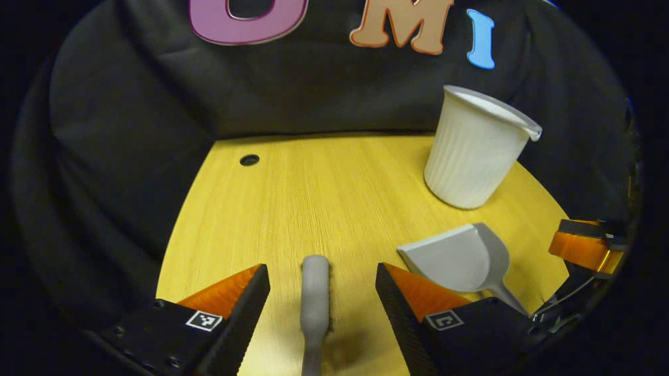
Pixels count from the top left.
Input: Is the bench at (331, 189) more than 17cm from where the picture was taken?
(A) No (B) Yes
Output: B
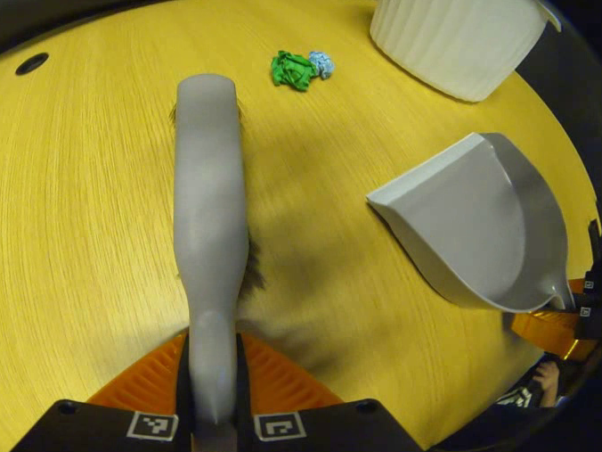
Input: Is the desktop at (47, 207) more than 10cm from where the picture was taken?
(A) No (B) Yes
Output: B
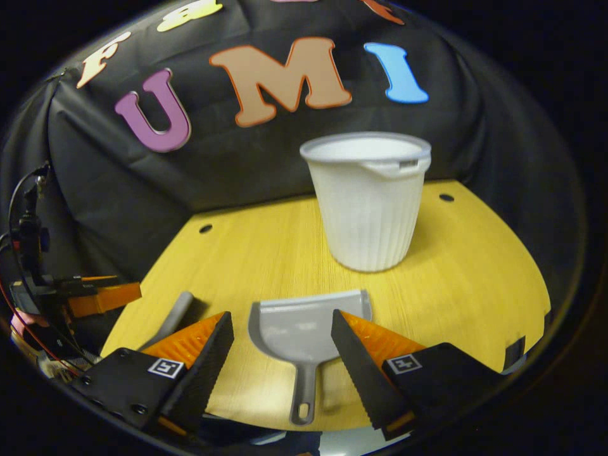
Input: Is the spot at pixel (144, 230) more than 33cm from where the picture was taken?
(A) Yes (B) No
Output: A
